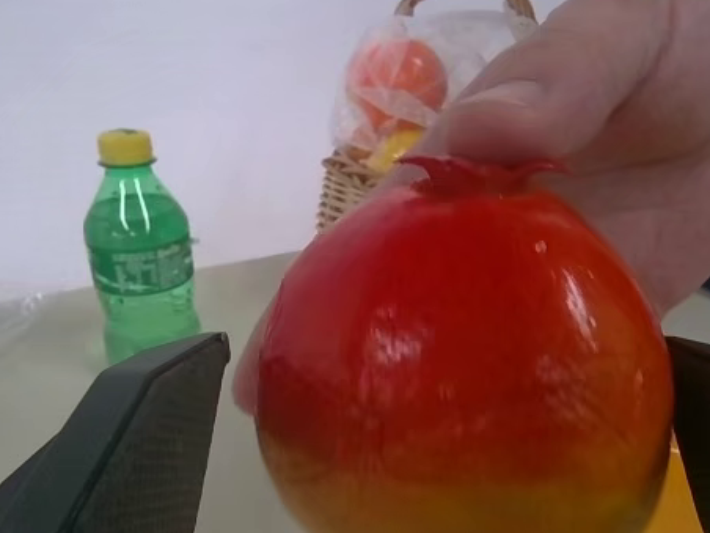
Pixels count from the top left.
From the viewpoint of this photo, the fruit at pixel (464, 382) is 7.7 cm away.
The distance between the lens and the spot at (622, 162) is 13.9 cm.
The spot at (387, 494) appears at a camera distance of 7.8 cm.
